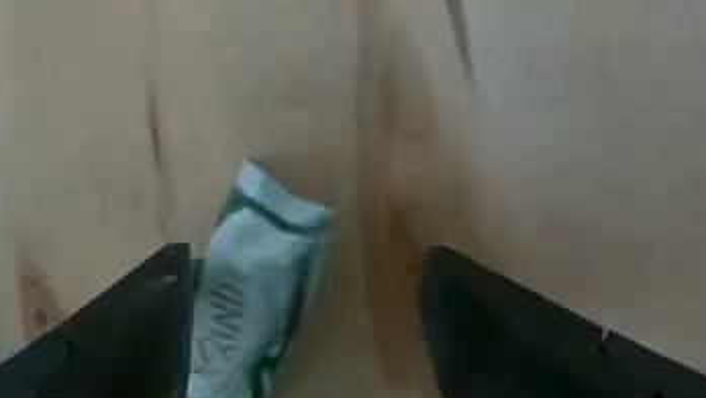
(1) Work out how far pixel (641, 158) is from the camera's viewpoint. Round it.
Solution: 0.13 m
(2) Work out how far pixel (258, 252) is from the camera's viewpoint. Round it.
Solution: 0.12 m
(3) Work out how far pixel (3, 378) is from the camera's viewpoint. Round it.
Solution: 0.06 m
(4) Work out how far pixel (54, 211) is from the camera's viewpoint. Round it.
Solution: 0.13 m
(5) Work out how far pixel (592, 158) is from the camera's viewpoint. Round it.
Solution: 0.13 m
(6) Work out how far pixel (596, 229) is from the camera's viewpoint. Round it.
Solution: 0.13 m
